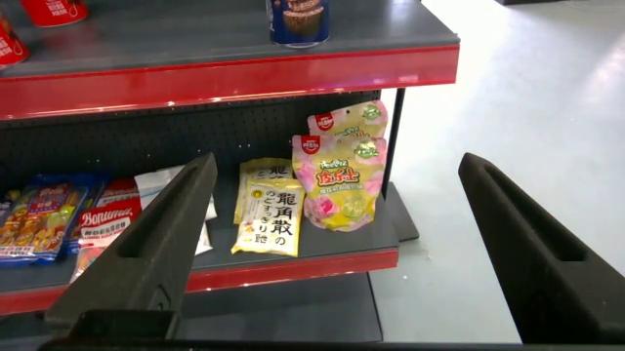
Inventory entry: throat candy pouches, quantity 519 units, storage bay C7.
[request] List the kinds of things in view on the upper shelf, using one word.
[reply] Cans
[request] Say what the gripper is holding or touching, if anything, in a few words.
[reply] Nothing, it is empty
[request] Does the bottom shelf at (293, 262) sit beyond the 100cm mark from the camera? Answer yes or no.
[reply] No
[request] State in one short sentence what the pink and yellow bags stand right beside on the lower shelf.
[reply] They are next to the yellow and white bags with black Japanese writing.
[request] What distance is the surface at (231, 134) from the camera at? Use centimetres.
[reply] Roughly 77.7cm
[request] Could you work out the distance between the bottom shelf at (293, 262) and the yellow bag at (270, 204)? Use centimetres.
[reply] Roughly 13.9cm
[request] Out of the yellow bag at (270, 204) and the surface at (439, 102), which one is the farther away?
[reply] The surface at (439, 102)
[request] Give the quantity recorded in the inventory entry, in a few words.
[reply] 519 units
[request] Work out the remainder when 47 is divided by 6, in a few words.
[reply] The remainder is 5
